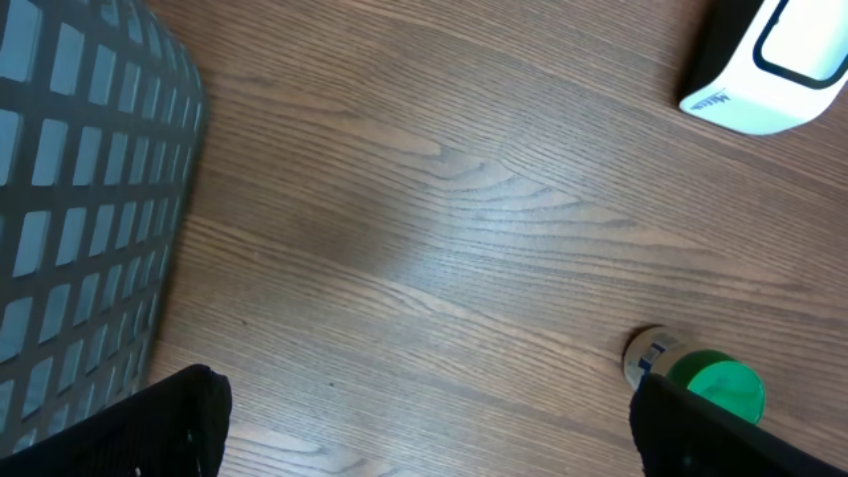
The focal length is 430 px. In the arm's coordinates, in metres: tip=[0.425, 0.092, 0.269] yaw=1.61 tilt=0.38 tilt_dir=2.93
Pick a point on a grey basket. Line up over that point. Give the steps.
Grey basket: at (104, 101)
Going straight down, the gripper lands at: (392, 250)
Gap right in the image: about -0.131 m
Gap up in the image: about 0.084 m
Image right, in the arm's axes = (cos(yaw), sin(yaw)) = (cos(1.61), sin(1.61)) = (-0.039, 0.999)
Image up, in the arm's axes = (-sin(yaw), cos(yaw)) = (-0.999, -0.039)
Move = gap right * image right + gap up * image up = -0.131 * (-0.039, 0.999) + 0.084 * (-0.999, -0.039) = (-0.079, -0.134) m
Goal = tip + move = (0.425, 0.092) + (-0.079, -0.134) = (0.346, -0.042) m
Distance to move = sqrt((-0.079)^2 + (-0.134)^2) = 0.156 m
Lined up to begin with (within 0.02 m)? 0.156 >= 0.02, so no
